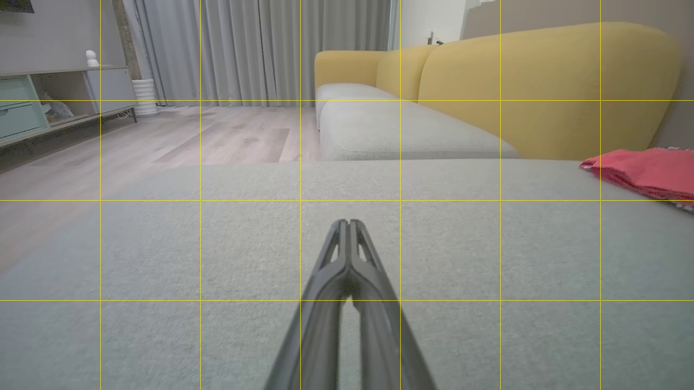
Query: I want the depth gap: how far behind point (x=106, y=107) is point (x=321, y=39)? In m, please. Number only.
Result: 1.20
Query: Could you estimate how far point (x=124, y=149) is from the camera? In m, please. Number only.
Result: 1.74
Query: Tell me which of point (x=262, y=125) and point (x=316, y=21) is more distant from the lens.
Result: point (x=316, y=21)
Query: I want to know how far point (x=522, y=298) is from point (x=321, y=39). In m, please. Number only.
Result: 3.78
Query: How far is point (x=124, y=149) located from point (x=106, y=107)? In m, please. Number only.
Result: 0.69
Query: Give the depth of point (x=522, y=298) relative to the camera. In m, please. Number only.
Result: 0.20
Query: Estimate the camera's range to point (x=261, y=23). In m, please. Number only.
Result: 3.11
